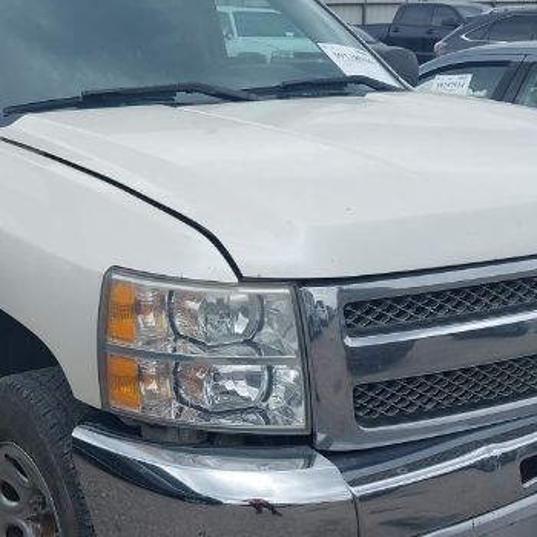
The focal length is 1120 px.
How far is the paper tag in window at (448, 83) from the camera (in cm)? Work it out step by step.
Edge pixels: (424, 83), (470, 83)
Physical size ≈ 29.7 cm
Apparent size = 470 - 424 = 46 px
Depth = focal length · physical size / apparent size = 1120 · 29.7 / 46 = 723.1 cm
